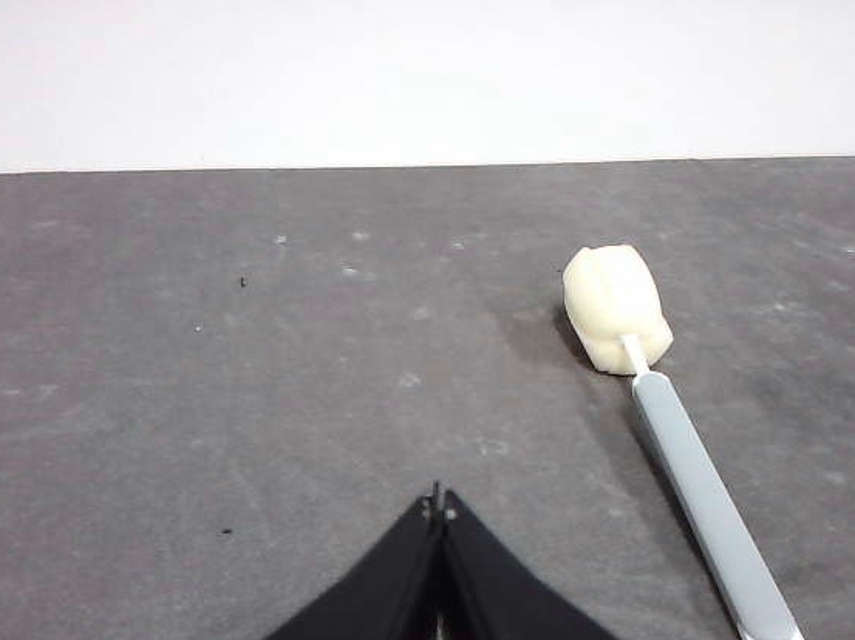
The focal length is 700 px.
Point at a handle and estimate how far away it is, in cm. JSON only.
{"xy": [764, 622], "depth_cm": 25.0}
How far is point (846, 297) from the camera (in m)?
0.52
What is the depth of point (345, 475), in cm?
32.4
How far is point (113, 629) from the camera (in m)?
0.25
